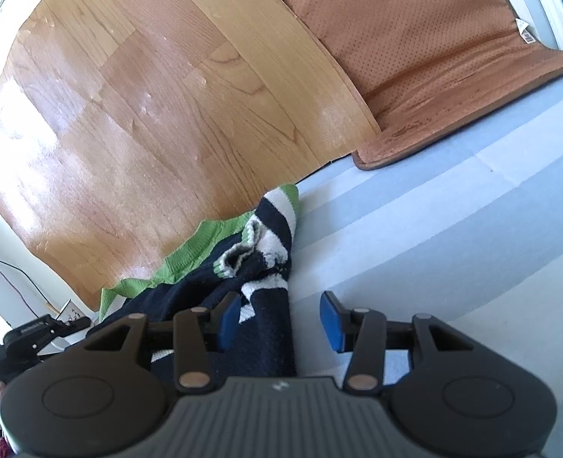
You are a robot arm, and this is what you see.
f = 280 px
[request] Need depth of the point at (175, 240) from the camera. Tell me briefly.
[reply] Roughly 437 mm from the viewpoint.
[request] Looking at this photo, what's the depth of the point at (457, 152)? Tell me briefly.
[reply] Close to 204 mm.
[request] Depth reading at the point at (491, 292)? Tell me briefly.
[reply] 105 mm from the camera.
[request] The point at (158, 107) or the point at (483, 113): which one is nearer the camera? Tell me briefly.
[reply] The point at (483, 113), by the look of it.
